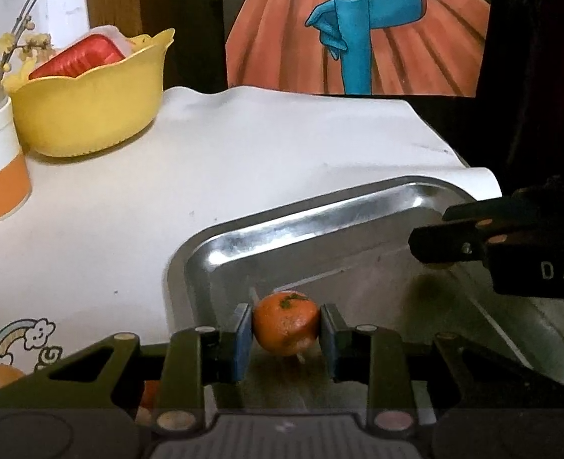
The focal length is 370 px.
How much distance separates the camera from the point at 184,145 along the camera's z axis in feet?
1.17

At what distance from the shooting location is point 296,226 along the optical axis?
0.760ft

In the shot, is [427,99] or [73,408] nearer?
[73,408]

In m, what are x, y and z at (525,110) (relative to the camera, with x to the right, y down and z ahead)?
(0.616, -0.300, 0.757)

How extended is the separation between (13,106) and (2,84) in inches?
1.26

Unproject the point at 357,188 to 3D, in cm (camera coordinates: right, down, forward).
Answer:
(5.2, -2.8, 24.9)

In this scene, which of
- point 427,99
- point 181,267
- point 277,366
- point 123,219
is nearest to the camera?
point 277,366

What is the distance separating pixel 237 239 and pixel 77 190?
17.6 cm

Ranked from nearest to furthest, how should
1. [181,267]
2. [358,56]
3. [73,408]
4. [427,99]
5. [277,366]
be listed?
[73,408], [277,366], [181,267], [358,56], [427,99]

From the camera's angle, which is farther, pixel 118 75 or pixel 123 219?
pixel 118 75

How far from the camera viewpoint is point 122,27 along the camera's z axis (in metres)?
0.42

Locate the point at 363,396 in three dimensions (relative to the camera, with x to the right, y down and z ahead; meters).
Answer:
(0.036, 0.073, 0.149)

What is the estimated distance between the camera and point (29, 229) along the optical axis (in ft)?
0.82

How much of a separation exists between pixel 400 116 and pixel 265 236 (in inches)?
11.21

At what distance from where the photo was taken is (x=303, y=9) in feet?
2.05

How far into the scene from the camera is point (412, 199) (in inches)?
9.91

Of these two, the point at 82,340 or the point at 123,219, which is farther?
the point at 123,219

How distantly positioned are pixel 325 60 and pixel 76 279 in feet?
2.14

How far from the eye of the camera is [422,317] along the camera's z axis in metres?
0.18

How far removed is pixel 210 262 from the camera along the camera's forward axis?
21.5cm

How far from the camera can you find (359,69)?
0.71 metres

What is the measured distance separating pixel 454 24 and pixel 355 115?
1.635 ft
